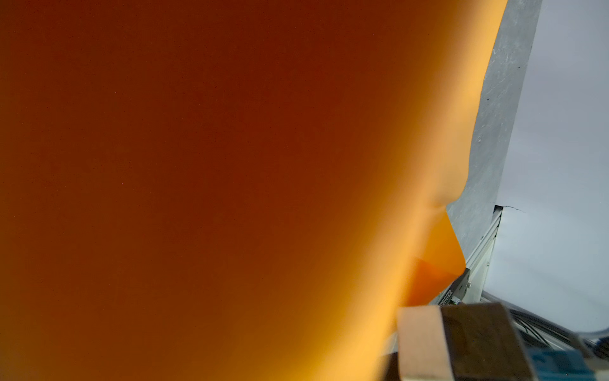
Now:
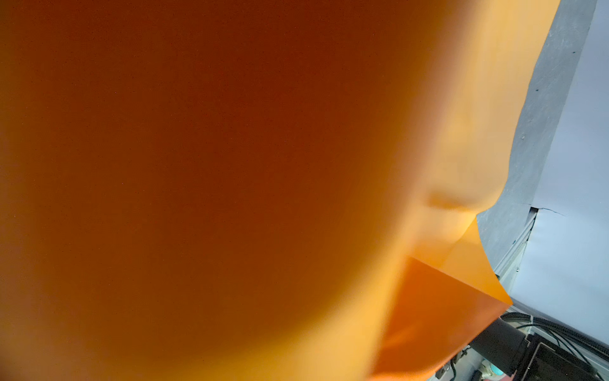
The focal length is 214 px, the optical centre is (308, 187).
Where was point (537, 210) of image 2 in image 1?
[501, 208]
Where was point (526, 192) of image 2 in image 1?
[489, 191]
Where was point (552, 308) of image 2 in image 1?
[520, 299]
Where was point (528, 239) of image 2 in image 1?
[496, 235]
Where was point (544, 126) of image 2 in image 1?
[499, 131]
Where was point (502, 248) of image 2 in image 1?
[470, 242]
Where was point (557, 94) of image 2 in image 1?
[508, 103]
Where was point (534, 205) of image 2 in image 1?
[498, 203]
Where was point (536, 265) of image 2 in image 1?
[504, 259]
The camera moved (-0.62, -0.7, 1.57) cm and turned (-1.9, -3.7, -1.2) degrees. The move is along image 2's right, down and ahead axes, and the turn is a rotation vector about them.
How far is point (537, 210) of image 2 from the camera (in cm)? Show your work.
Same point in image 1: (501, 208)
Lens distortion: small
With the camera's turn undone = (501, 208) rotated by (1.9, 3.7, 1.2) degrees = (527, 206)
Parallax in x = 527 - 537 = -10 px
Pixels from centre = 527 - 308 = 219 px
Depth = (focal length × move right - pixels from centre × move ahead) / parallax = (214 × (-0.62) - 219 × 1.57) / (-10) = (-132.68 - 343.83) / (-10) = -476.51 / (-10) = 47.7 cm
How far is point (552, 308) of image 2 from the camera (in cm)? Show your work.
Same point in image 1: (520, 299)
Lens distortion: small, but non-square pixels can throw off triangulation
Depth by eye ≈ 53.7 cm
